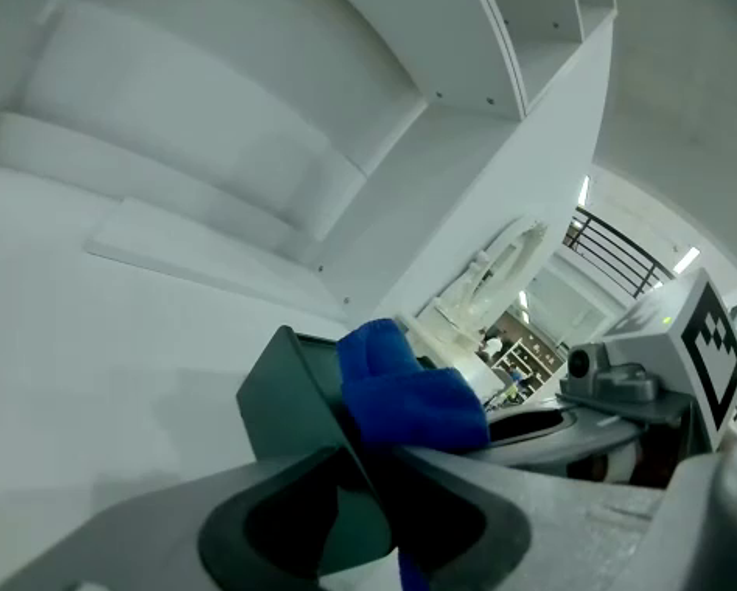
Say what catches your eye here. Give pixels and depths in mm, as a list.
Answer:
- box [285,392]: 129 mm
- cloth [411,392]: 97 mm

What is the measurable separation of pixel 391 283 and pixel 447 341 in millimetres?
757

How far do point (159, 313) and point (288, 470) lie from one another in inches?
7.84

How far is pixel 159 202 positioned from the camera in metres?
0.307

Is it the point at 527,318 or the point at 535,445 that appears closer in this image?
the point at 535,445

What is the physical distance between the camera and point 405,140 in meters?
0.503

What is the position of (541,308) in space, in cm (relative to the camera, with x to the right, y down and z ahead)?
(292.9, 13.7, 350.4)

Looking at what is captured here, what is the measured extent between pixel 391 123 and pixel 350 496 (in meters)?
0.647

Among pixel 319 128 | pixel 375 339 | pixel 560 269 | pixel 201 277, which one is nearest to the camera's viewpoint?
pixel 375 339

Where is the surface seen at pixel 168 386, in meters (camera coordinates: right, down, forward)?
(-0.145, 0.061, 0.128)

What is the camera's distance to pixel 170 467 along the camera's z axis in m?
0.087

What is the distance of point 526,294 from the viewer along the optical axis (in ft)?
12.169

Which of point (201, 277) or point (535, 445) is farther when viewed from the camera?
point (201, 277)

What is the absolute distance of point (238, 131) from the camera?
13.87 inches

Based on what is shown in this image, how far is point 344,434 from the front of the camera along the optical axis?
107 mm

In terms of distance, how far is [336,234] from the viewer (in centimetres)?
55.0

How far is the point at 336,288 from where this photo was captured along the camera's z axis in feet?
1.632

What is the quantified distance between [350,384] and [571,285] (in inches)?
153.15
